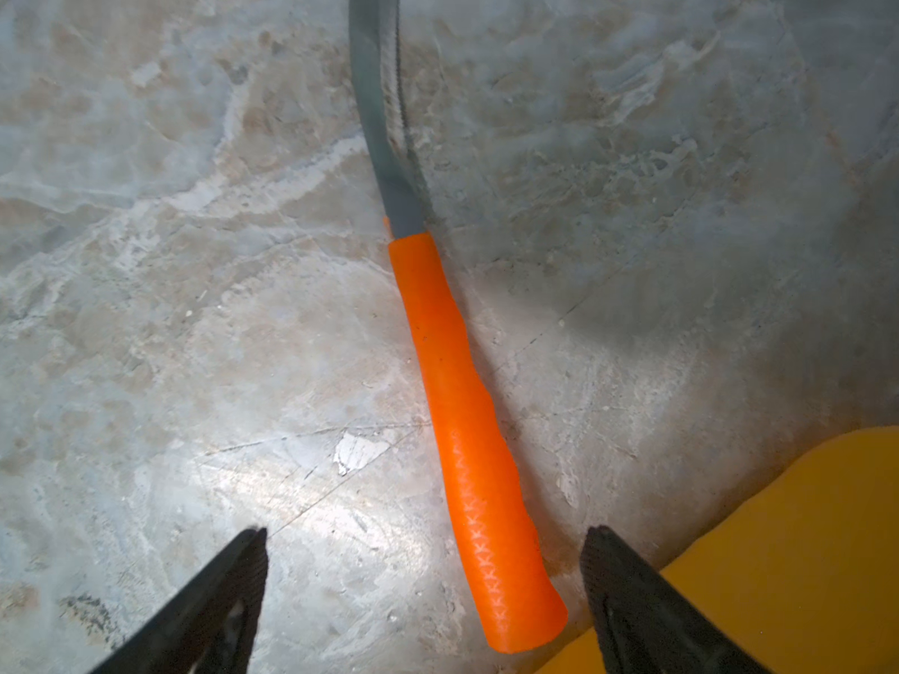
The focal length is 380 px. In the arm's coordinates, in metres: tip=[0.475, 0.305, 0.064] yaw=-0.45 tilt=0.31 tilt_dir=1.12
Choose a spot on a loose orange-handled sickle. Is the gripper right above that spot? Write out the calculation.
Loose orange-handled sickle: pixel (470, 437)
Where the gripper would land: (419, 447)
Offset right in the picture ≈ 0.018 m
Offset up in the picture ≈ 0.011 m
Picture right, in the arm's axes = (cos(yaw), sin(yaw)) = (cos(-0.45), sin(-0.45)) = (0.900, -0.435)
Picture up, in the arm's axes = (-sin(yaw), cos(yaw)) = (0.435, 0.900)
Move = offset right × picture right + offset up × picture up = 0.018 × (0.900, -0.435) + 0.011 × (0.435, 0.900) = (0.021, 0.002) m
Target = tip + move = (0.475, 0.305) + (0.021, 0.002) = (0.496, 0.307) m
Distance to move = √(0.021² + 0.002²) = 0.021 m
Lined up (within 0.02 m)? 0.021 ≥ 0.02, so no
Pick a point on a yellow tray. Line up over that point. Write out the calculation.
Yellow tray: pixel (802, 555)
Where the gripper would land: (419, 447)
Offset right in the picture ≈ 0.112 m
Offset up in the picture ≈ -0.010 m
Picture right, in the arm's axes = (cos(yaw), sin(yaw)) = (cos(-0.45), sin(-0.45)) = (0.900, -0.435)
Picture up, in the arm's axes = (-sin(yaw), cos(yaw)) = (0.435, 0.900)
Move = offset right × picture right + offset up × picture up = 0.112 × (0.900, -0.435) + (-0.010) × (0.435, 0.900) = (0.096, -0.058) m
Target = tip + move = (0.475, 0.305) + (0.096, -0.058) = (0.571, 0.247) m
Distance to move = √(0.096² + (-0.058)²) = 0.112 m
Lined up to begin with (within 0.02 m)? 0.112 ≥ 0.02, so no
